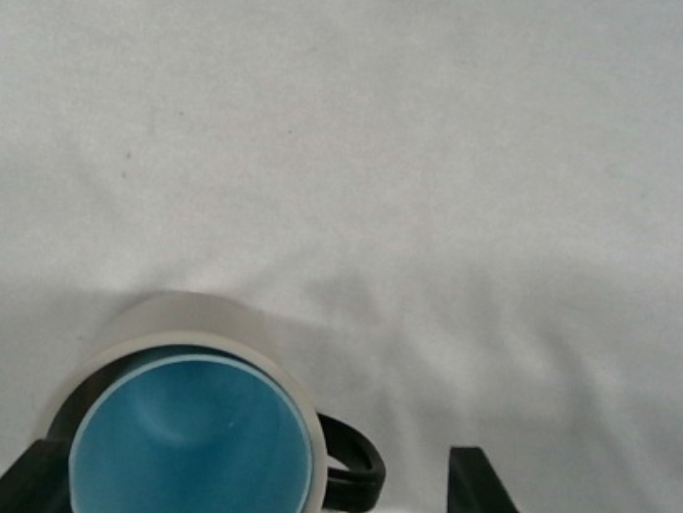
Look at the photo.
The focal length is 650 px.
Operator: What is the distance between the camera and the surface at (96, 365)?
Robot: Approx. 17.7 centimeters
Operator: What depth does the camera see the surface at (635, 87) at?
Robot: Approx. 30.9 centimeters
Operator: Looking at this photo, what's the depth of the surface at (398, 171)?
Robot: Approx. 29.2 centimeters
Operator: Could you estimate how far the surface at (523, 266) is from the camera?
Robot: Approx. 31.0 centimeters
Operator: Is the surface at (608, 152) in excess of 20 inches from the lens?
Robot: Nope
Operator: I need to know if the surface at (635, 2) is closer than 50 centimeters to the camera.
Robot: Yep
